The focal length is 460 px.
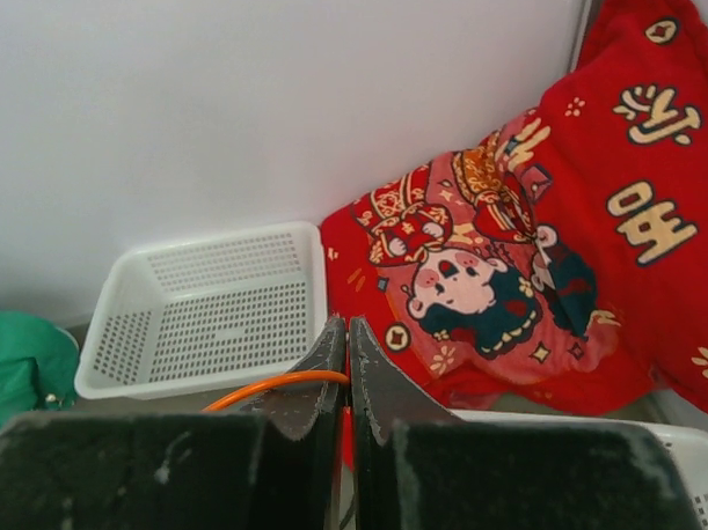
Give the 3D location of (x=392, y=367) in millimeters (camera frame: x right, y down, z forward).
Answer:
(8, 23, 100)

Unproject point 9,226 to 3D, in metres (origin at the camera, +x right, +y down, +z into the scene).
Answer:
(-0.518, -0.058, 0.682)

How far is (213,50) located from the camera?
54.6cm

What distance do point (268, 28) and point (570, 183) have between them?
39.0 cm

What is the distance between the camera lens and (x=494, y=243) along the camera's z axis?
573 mm

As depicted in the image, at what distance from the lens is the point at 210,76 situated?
1.866 feet

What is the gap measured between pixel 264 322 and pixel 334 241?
0.611 feet

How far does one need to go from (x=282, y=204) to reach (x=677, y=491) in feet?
2.40

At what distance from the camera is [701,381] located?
0.44 m

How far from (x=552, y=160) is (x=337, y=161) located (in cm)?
31.3

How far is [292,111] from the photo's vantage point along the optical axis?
62.1 cm

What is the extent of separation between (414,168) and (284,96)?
0.778ft

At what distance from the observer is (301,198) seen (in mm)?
737

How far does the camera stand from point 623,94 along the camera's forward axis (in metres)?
0.46

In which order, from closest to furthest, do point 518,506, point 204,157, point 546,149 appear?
point 518,506
point 546,149
point 204,157

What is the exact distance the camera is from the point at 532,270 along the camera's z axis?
22.19 inches

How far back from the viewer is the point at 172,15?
511 millimetres

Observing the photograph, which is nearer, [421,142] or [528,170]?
[528,170]

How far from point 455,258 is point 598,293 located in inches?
6.49

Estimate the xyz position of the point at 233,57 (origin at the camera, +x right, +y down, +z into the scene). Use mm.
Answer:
(-148, -255, 555)

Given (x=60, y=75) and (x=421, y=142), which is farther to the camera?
(x=421, y=142)

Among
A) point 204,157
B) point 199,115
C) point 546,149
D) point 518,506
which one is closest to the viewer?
point 518,506

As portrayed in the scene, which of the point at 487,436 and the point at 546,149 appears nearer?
the point at 487,436
